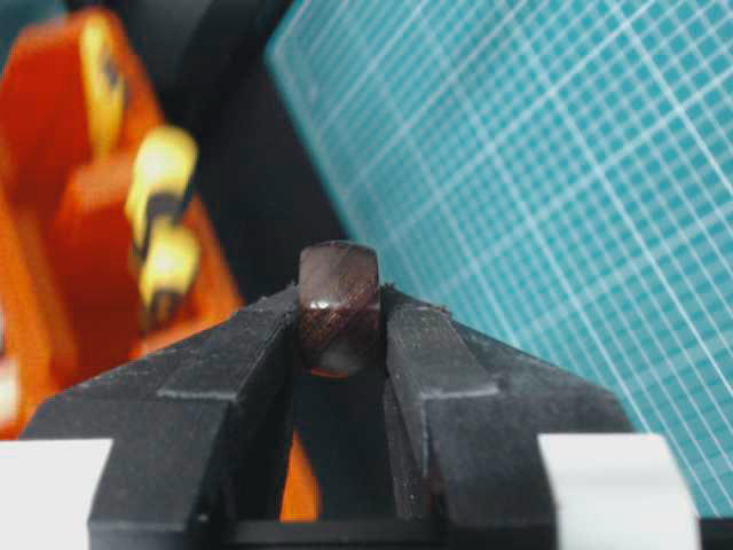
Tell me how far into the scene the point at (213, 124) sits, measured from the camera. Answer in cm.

66.5

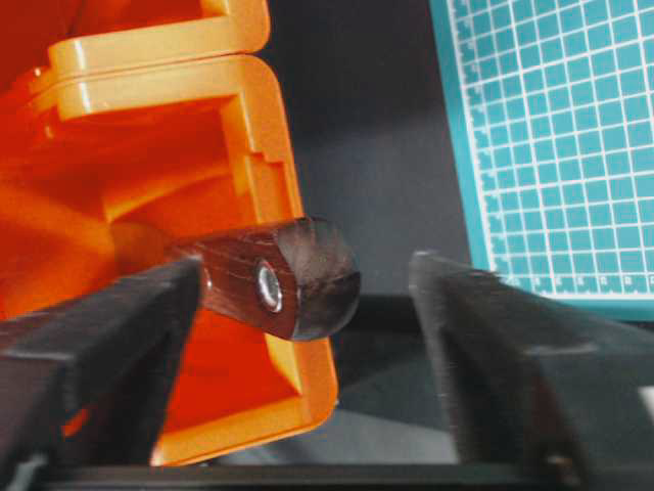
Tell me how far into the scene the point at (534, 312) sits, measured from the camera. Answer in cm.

10.2

